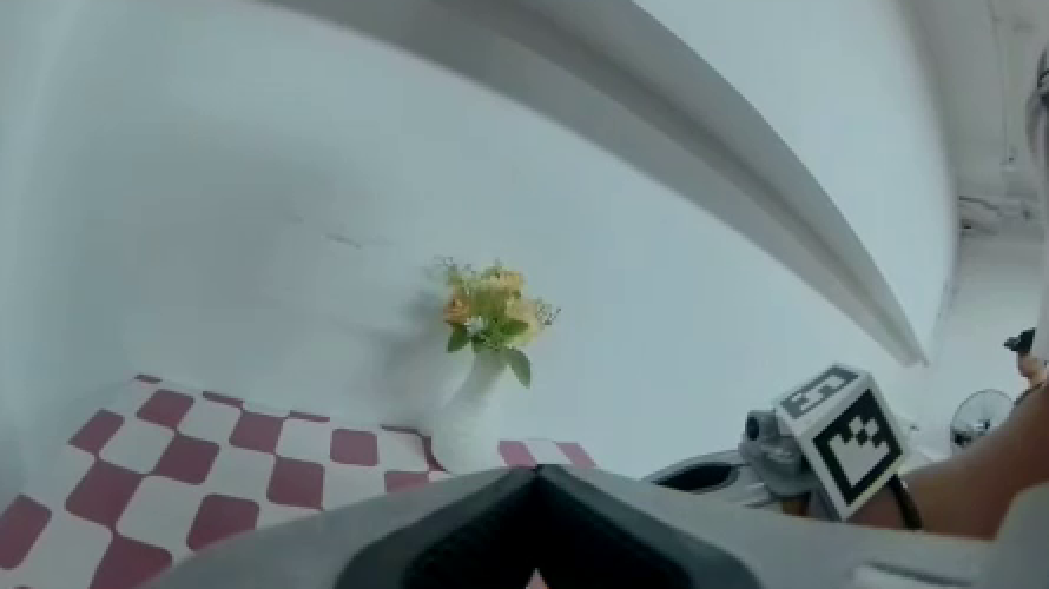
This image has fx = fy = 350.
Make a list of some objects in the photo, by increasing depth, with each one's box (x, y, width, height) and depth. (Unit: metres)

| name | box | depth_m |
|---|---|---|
| yellow flower bouquet | [438, 259, 121, 127] | 0.433 |
| white vase | [429, 351, 78, 123] | 0.492 |

